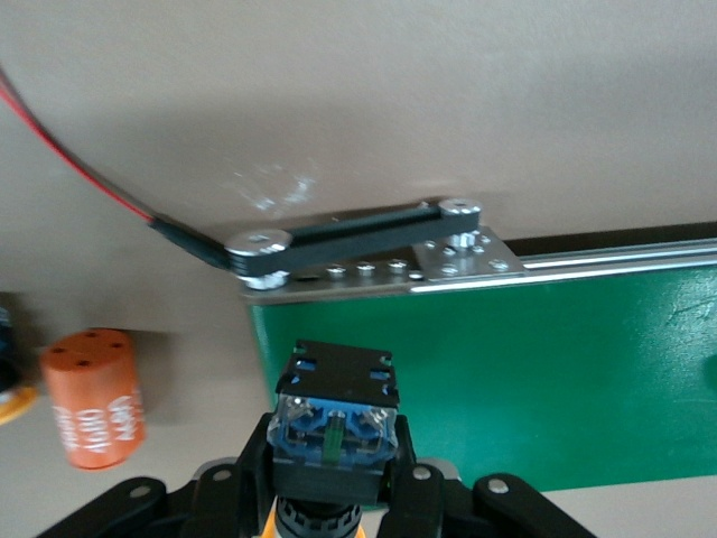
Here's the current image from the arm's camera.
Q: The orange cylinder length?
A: About 0.090 m
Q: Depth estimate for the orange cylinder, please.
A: About 0.256 m
